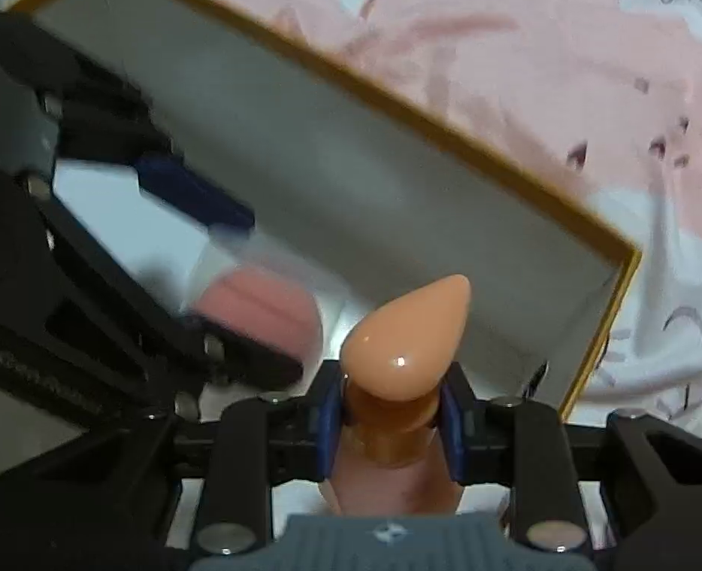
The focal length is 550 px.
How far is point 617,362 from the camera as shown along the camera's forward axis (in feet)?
0.764

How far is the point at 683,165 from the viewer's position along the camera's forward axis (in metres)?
0.261

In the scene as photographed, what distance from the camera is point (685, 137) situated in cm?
28.6

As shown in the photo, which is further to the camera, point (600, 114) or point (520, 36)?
point (520, 36)

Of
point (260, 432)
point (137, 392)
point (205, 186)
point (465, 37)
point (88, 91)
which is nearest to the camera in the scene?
point (260, 432)

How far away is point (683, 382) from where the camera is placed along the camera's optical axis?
0.220 metres

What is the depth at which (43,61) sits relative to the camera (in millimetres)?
156

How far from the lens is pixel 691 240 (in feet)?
0.773

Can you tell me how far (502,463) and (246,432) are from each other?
44 mm

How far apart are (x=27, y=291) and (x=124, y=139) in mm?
85

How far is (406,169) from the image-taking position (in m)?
0.214

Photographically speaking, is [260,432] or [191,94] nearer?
[260,432]

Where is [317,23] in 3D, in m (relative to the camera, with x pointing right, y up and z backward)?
(-0.027, 0.188, -0.377)

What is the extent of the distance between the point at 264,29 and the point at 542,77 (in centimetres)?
17.2

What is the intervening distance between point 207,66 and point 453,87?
5.53 inches

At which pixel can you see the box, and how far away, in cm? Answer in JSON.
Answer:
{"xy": [325, 157], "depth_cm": 24.3}

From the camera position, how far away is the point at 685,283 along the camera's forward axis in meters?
0.228

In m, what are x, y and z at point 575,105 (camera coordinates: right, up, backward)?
(0.122, 0.097, -0.280)
